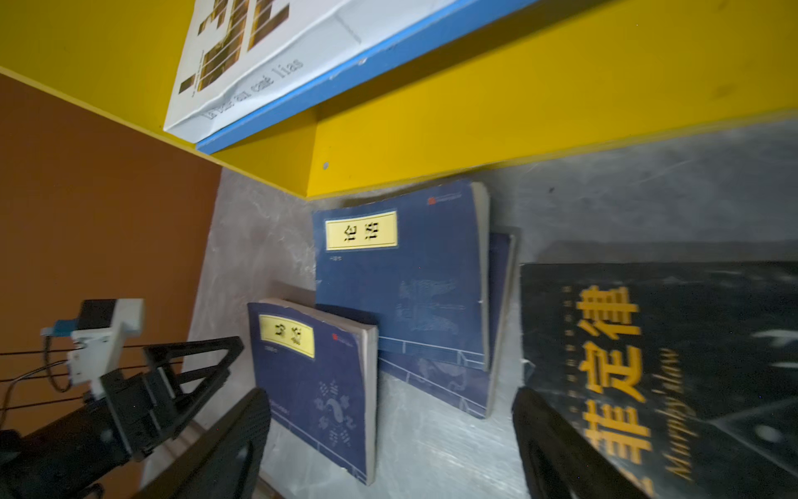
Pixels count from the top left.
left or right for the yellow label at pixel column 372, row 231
Should be left.
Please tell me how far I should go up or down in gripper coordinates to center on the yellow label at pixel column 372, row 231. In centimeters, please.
Move the gripper 3 centimeters down.
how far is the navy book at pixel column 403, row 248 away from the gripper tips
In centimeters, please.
Approximately 16 centimeters.
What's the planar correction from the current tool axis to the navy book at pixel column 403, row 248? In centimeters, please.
You'd move 2 centimeters right and 3 centimeters down.
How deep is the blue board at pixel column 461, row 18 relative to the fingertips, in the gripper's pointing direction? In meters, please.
0.08 meters.
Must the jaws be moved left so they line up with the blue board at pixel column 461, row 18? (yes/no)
no
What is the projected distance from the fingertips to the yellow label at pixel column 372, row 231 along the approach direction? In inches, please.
It's 8 inches.
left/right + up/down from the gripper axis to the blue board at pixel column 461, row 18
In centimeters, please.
You'd move 3 centimeters right and 11 centimeters up.
